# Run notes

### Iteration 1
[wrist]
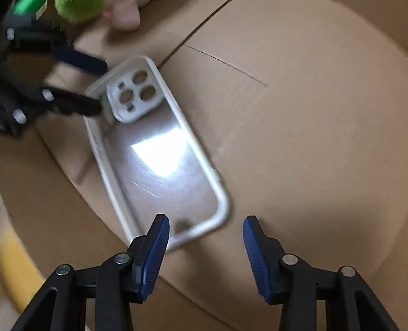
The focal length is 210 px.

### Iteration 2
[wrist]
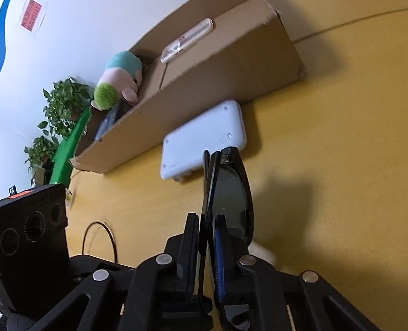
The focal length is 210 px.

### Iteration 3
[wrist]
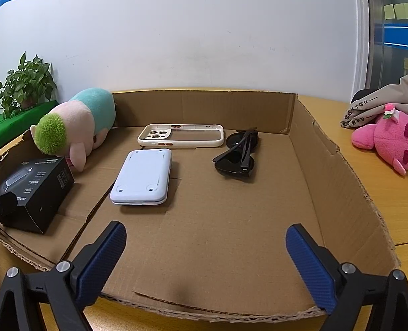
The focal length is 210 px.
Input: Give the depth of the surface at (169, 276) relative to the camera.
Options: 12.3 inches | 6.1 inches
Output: 6.1 inches
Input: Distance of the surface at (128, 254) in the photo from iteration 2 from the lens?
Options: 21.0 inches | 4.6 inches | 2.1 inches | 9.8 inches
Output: 9.8 inches
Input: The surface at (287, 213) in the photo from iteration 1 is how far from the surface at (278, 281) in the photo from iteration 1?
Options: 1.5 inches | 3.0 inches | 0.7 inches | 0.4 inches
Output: 3.0 inches
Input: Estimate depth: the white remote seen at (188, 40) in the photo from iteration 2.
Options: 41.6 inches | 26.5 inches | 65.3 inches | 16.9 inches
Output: 16.9 inches
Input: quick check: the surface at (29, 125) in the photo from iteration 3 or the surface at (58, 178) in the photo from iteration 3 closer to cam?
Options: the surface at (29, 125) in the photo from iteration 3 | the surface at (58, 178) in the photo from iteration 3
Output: the surface at (58, 178) in the photo from iteration 3
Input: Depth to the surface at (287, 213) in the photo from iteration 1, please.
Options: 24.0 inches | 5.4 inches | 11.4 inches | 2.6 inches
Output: 5.4 inches
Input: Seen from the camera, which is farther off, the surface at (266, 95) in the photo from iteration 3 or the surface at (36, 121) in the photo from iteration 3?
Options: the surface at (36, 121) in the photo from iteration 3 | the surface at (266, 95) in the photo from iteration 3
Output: the surface at (36, 121) in the photo from iteration 3
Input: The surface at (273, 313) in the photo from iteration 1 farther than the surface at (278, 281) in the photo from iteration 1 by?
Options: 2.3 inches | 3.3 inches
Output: 2.3 inches
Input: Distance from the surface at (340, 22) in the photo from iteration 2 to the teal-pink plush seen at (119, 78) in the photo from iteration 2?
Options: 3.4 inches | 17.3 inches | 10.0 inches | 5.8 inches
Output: 17.3 inches
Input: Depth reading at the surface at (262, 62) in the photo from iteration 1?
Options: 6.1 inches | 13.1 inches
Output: 6.1 inches
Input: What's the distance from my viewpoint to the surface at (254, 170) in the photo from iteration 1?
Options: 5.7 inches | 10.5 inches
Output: 5.7 inches
